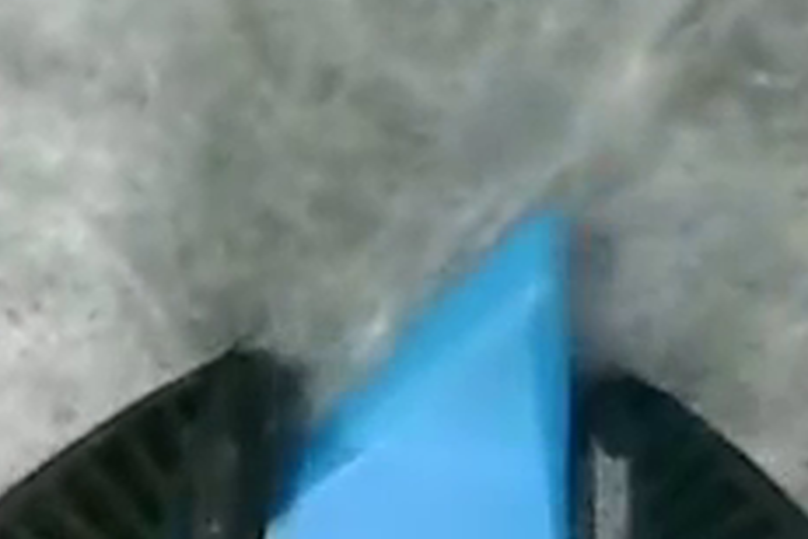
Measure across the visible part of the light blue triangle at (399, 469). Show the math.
True size ≈ 2.2 cm
Endpoints: (299, 469), (585, 469)
Apparent size = 585 − 299 = 286 px
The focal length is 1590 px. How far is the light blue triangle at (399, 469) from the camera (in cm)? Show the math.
Depth = focal length × true size / apparent size = 1590 × 2.2 / 286 = 12.2 cm
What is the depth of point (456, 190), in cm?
11.3
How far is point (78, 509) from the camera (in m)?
0.106
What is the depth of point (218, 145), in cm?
11.0
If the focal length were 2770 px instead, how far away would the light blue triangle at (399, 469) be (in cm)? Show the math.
Depth = focal length × true size / apparent size = 2770 × 2.2 / 286 = 21.3 cm
